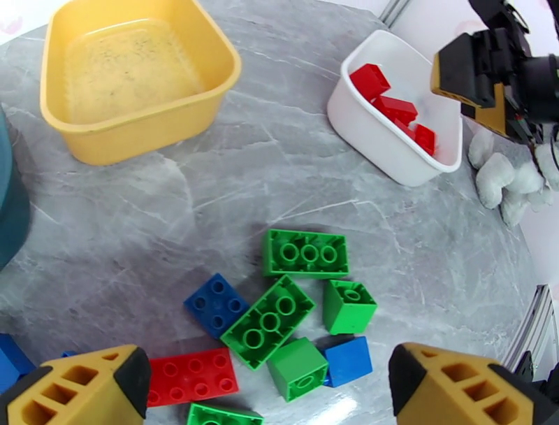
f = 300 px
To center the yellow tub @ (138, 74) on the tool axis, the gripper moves fourteen centimetres left and ten centimetres up.
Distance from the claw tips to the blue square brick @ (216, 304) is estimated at ten centimetres.
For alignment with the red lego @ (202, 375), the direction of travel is left.
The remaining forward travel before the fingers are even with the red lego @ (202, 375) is four centimetres.
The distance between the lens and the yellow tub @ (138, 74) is twenty-five centimetres.
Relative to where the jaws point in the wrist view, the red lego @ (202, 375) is seven centimetres down.
